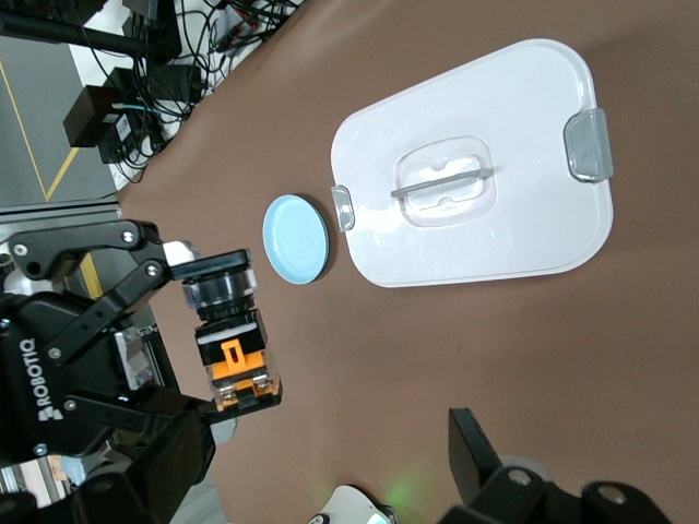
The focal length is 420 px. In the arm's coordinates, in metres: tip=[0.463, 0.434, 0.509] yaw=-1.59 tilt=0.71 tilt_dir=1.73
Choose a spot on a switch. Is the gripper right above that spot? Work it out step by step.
Switch: pixel (232, 354)
Where the gripper would land: (561, 257)
Offset right in the picture ≈ -0.062 m
Offset up in the picture ≈ 0.008 m, after correcting for the viewing angle (in raw pixels, the point is below the landing spot)
Picture right, in the arm's axes = (cos(yaw), sin(yaw)) = (cos(-1.59), sin(-1.59)) = (-0.019, -1.000)
Picture up, in the arm's axes = (-sin(yaw), cos(yaw)) = (1.000, -0.019)
Move = offset right × picture right + offset up × picture up = -0.062 × (-0.019, -1.000) + 0.008 × (1.000, -0.019) = (0.009, 0.062) m
Goal = tip + move = (0.463, 0.434) + (0.009, 0.062) = (0.472, 0.496) m
Length of the move = √(0.009² + 0.062²) = 0.063 m
Lined up (within 0.02 m)? 0.063 ≥ 0.02, so no
